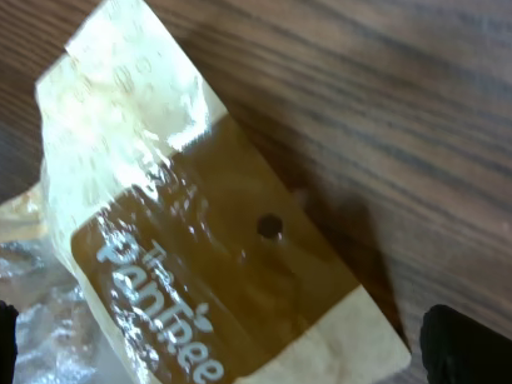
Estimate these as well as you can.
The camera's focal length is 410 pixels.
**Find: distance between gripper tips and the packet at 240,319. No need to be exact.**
around 1in

